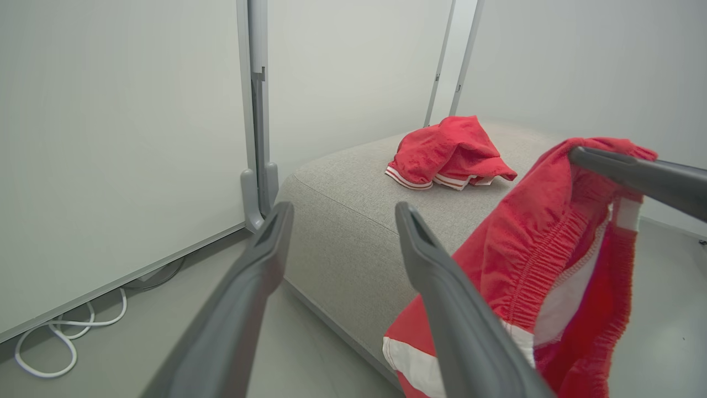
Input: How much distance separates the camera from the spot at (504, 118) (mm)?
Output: Around 1186 mm.
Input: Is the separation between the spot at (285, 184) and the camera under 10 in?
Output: No.
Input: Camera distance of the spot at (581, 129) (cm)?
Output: Estimated at 102.2 cm.
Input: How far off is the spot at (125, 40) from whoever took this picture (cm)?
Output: Approximately 44.0 cm.
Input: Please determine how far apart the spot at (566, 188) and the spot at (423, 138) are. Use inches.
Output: Around 11.9 in, point to point.
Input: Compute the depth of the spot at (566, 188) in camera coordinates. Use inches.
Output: 6.0 in or so.
